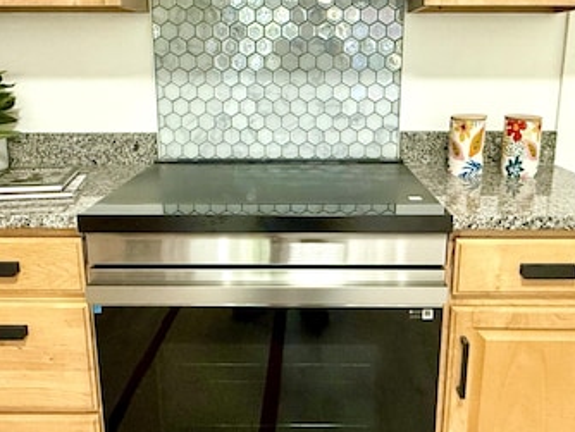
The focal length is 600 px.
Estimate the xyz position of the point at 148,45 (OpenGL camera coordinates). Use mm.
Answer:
(-419, 517, -1821)

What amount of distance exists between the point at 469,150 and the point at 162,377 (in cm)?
100

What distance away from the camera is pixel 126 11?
1.72 m

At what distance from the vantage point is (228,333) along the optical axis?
4.31ft

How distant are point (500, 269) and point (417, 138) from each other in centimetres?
64

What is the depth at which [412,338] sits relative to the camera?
131 cm

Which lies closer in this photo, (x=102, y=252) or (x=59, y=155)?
(x=102, y=252)

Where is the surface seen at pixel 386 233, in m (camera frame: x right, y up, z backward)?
(0.21, -0.04, -1.26)

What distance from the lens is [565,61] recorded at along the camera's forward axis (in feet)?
5.86

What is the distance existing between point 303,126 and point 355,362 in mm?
794

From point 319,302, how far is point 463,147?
677 mm

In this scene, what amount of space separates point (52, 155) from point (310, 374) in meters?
1.10

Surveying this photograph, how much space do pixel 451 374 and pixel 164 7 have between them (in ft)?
4.26

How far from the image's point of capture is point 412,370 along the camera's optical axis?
1341 mm

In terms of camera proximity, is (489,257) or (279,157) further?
(279,157)

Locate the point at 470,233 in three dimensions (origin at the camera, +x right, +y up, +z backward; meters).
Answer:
(0.40, -0.04, -1.31)

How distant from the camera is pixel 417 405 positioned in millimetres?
1374

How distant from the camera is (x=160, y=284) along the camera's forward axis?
1.30 meters

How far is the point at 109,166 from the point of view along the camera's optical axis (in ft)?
6.14

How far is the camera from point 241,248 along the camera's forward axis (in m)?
1.28
